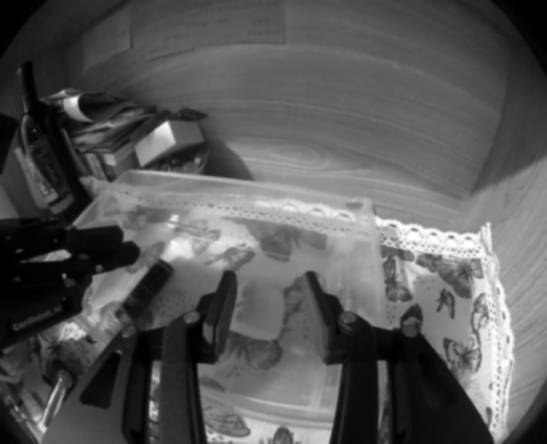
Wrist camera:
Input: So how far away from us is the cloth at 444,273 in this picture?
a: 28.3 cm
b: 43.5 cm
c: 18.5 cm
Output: c: 18.5 cm
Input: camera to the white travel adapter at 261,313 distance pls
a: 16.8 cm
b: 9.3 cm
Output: a: 16.8 cm
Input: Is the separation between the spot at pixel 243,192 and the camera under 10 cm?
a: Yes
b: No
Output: b: No
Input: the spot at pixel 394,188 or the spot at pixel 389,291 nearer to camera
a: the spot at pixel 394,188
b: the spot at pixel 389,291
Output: b: the spot at pixel 389,291
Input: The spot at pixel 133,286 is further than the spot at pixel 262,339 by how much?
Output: 2.6 cm
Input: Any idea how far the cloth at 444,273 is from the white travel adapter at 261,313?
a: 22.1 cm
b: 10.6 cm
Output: a: 22.1 cm
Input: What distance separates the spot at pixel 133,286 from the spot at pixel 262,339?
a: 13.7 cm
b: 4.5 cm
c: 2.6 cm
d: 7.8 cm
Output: a: 13.7 cm
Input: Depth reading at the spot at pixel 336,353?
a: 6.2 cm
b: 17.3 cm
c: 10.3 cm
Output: a: 6.2 cm
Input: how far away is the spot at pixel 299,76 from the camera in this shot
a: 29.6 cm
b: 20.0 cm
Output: b: 20.0 cm
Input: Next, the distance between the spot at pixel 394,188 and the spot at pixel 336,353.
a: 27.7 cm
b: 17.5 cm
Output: a: 27.7 cm
